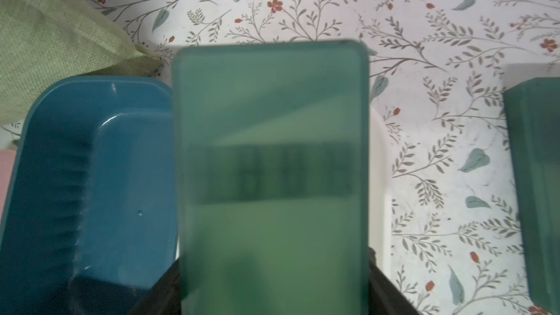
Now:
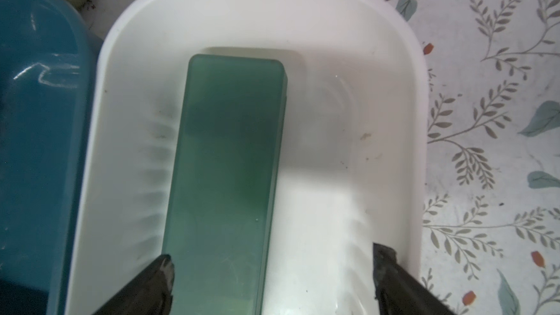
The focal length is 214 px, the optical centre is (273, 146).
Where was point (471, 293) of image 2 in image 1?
[431, 282]
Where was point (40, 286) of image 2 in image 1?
[119, 281]
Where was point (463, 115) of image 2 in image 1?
[421, 157]
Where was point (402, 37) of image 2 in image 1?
[373, 119]
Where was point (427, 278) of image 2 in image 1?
[401, 271]
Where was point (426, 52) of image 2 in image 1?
[395, 113]
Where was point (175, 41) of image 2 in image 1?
hidden
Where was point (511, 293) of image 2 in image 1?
[457, 281]
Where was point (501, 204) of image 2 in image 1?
[448, 219]
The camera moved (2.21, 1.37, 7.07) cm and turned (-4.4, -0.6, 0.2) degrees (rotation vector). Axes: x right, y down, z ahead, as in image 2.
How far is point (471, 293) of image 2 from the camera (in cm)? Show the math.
Same point in image 1: (431, 282)
Lens distortion: small, but non-square pixels can throw off triangulation
Depth ≈ 14.5 cm
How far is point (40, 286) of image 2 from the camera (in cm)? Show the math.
Same point in image 1: (119, 281)
Lens distortion: small, but non-square pixels can throw off triangulation
Depth ≈ 17.7 cm
